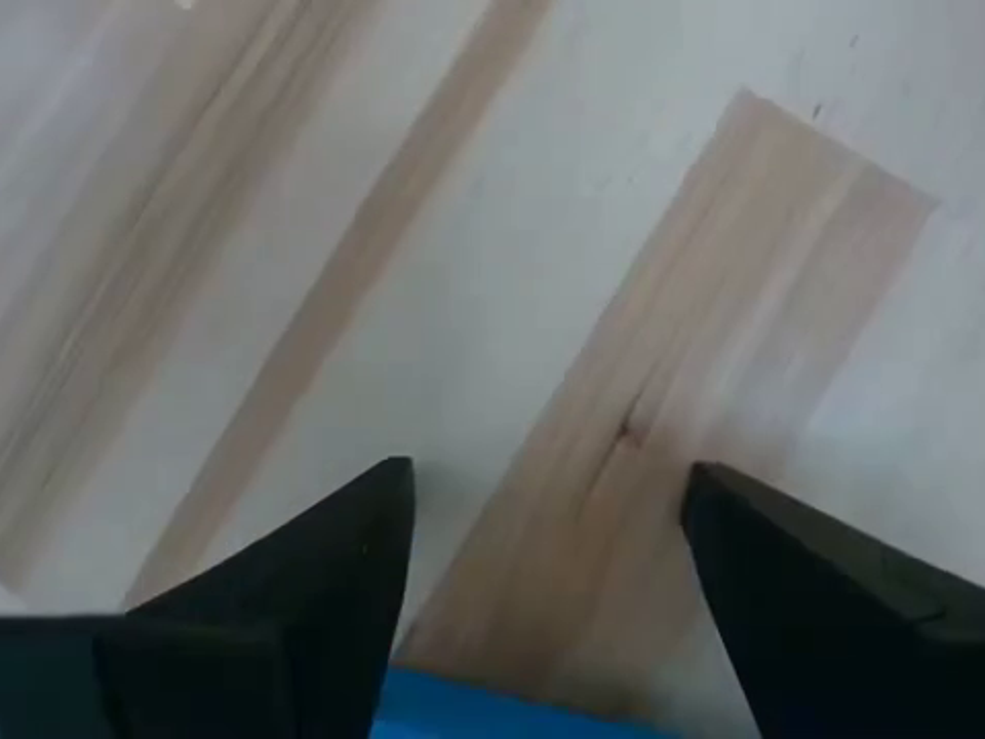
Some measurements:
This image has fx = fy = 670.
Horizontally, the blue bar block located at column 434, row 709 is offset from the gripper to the left.
